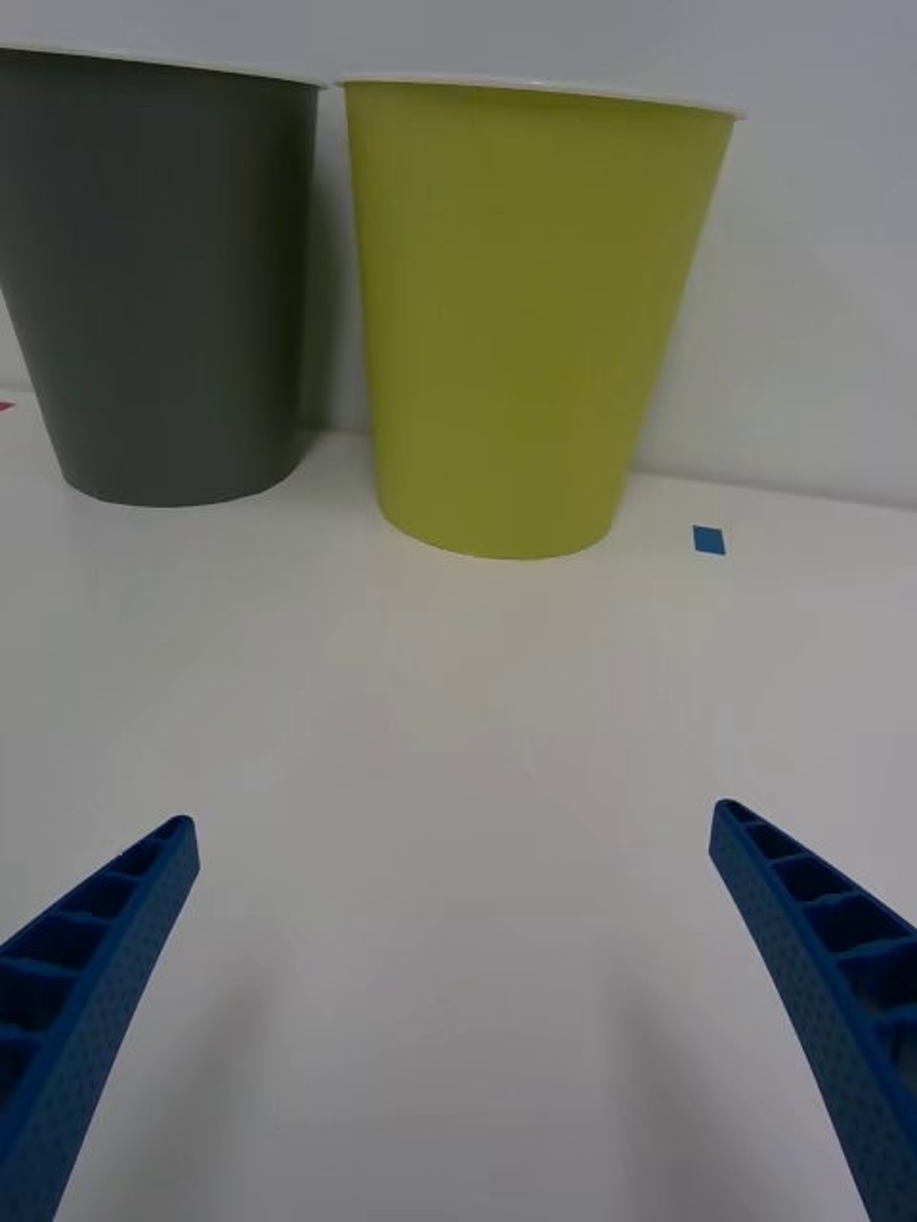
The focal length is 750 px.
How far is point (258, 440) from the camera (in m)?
0.472
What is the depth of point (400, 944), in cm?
22.9
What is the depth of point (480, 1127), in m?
0.188
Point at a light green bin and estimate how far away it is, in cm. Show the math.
Location: (518, 316)
Endpoints: (507, 559), (540, 90)
Size in pixels = √((540 - 507)² + (559 - 90)²) = 470 px
True size ≈ 22.7 cm
Distance = focal length · true size / size in pixels = 750 · 22.7 / 470 = 36.2 cm
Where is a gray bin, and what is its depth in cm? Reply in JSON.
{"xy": [161, 289], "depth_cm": 38.9}
